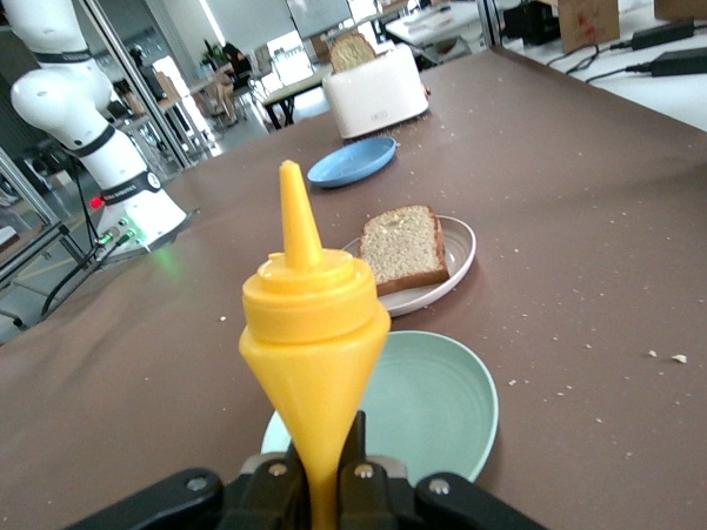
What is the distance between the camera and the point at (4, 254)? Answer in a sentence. In camera coordinates, the point at (4, 254) has a depth of 168.8 centimeters.
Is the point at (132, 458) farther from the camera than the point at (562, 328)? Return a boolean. True
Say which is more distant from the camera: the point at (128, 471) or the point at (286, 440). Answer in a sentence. As for the point at (128, 471) and the point at (286, 440), the farther away is the point at (128, 471).
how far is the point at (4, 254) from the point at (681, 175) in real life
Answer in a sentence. Going straight from the point at (681, 175) to the point at (4, 254) covers 203.4 centimeters.
